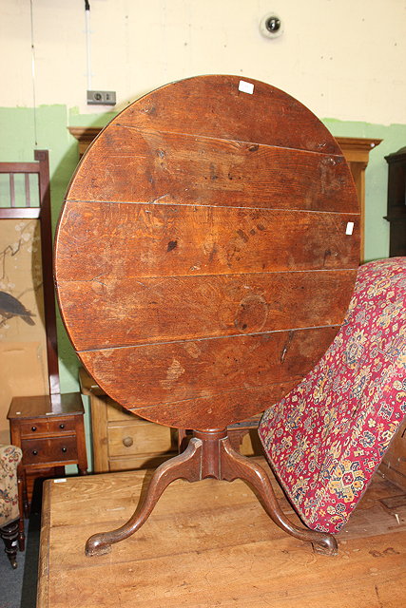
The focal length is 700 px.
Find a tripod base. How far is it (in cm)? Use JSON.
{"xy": [216, 466], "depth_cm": 185.1}
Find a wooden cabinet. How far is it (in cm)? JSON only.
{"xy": [47, 439], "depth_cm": 309.0}
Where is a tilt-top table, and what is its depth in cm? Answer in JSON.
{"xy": [207, 269], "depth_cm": 166.2}
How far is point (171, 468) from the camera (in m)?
1.80
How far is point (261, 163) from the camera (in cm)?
169.5
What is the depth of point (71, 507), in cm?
198.0
